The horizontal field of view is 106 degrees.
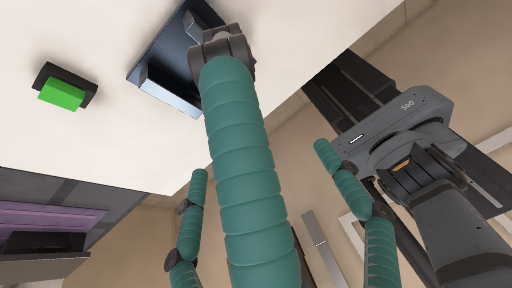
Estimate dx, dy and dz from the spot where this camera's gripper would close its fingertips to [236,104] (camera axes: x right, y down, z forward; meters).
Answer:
(-0.001, 0.003, -0.128)

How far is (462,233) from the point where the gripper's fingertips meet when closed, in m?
0.246

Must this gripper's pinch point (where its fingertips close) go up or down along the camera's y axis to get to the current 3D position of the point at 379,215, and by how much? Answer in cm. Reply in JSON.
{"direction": "down", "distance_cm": 5.8}

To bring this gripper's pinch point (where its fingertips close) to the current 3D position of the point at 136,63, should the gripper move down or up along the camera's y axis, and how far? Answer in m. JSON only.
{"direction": "up", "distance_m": 0.132}

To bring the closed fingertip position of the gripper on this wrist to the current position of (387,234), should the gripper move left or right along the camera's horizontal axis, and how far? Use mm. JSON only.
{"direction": "right", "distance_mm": 80}

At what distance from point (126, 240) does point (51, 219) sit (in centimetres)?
159.8

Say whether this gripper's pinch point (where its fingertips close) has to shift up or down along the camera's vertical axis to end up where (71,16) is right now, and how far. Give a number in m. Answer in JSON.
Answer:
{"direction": "up", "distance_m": 0.177}

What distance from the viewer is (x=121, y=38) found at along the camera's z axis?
0.330m

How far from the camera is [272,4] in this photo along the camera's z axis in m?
0.363

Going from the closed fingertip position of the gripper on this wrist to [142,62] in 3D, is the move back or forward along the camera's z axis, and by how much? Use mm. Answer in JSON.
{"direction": "forward", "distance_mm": 173}

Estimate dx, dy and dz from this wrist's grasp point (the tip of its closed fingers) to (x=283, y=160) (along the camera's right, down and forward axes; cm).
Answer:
(26.1, 16.7, 165.3)

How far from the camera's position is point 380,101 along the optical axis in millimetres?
697

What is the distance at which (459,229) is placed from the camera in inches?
8.30

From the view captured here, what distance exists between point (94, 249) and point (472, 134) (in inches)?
114.27

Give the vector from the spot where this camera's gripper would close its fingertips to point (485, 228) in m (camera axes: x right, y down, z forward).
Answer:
(0.239, 0.100, 0.025)

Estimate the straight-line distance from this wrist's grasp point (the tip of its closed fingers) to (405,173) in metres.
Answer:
0.311

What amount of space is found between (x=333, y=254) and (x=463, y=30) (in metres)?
1.736

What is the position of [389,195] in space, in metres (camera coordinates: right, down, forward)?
(0.252, 0.097, 0.368)

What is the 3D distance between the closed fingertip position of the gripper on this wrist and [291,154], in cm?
166.1

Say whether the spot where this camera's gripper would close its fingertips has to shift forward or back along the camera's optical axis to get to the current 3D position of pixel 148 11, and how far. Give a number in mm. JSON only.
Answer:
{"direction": "forward", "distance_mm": 139}
